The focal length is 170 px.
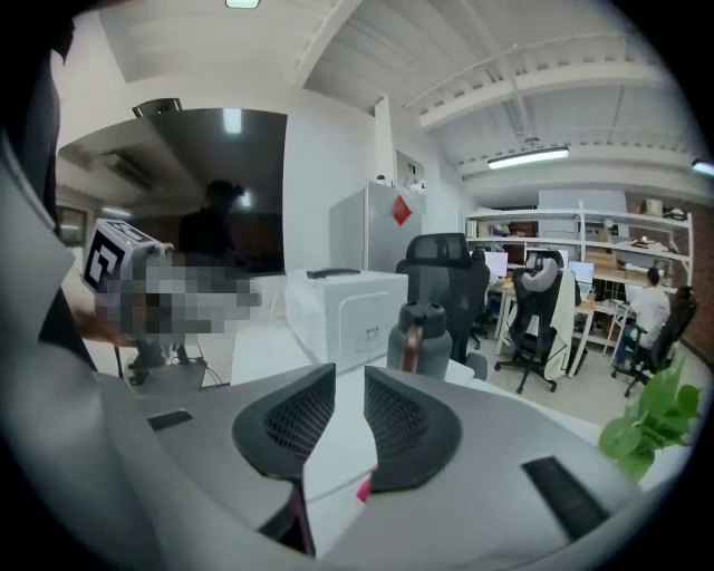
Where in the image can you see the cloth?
(364,487)

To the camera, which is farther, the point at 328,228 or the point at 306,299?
the point at 328,228

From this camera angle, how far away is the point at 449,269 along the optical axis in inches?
31.39

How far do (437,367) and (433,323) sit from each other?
0.285 ft

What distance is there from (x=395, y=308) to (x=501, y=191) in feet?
12.283

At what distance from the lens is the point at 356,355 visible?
43.5 centimetres

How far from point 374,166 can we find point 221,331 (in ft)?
6.593

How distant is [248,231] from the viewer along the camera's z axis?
1.795ft

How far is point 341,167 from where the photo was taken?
133.7 cm

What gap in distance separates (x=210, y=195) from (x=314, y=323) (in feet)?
1.930

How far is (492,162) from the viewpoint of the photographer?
5.296 ft

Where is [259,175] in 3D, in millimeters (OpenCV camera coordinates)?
(-364, -410, 530)

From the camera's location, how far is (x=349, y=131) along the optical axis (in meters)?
1.310

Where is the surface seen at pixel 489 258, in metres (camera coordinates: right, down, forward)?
(1.995, -0.361, 2.096)

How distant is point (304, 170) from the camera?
1.172 meters

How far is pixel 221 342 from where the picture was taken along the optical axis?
1.031 metres

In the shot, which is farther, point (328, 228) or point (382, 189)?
point (328, 228)

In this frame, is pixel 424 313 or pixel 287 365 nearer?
pixel 424 313
